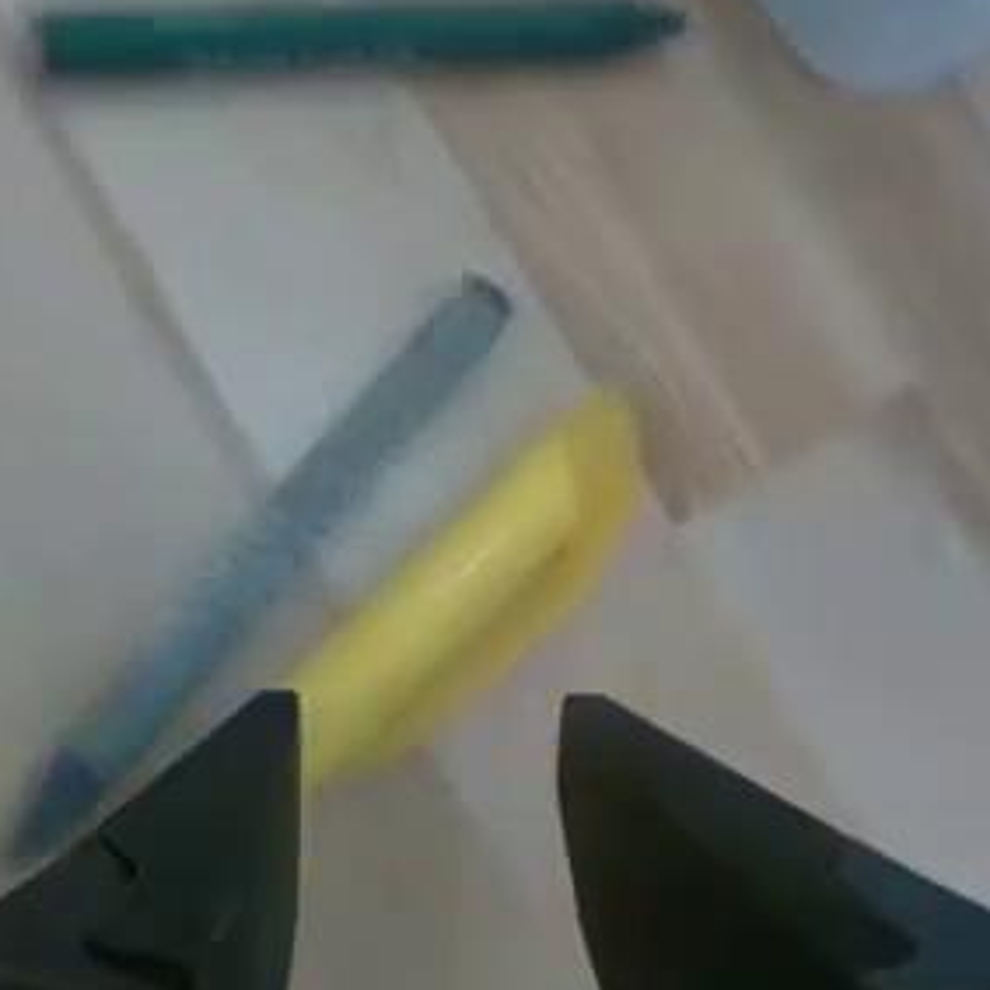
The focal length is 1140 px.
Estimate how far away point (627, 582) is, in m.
0.14
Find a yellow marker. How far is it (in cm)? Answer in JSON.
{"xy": [463, 589], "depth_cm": 13.2}
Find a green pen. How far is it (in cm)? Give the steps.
Position in the image: (362, 36)
Opposite edges: (33, 43), (683, 24)
Apparent span = √((683 - 33)² + (43 - 24)²) = 650 px
Real span ≈ 8.8 cm
Distance from the camera = focal length · real span / apparent span = 1140 · 8.8 / 650 = 15.4 cm
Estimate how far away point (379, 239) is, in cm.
14.7
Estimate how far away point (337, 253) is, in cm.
14.6
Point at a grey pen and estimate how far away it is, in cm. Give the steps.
Position in the image: (271, 571)
Opposite edges: (10, 857), (495, 287)
Apparent span = √((495 - 10)² + (857 - 287)²) = 748 px
Real span ≈ 9.1 cm
Distance from the camera = focal length · real span / apparent span = 1140 · 9.1 / 748 = 13.9 cm
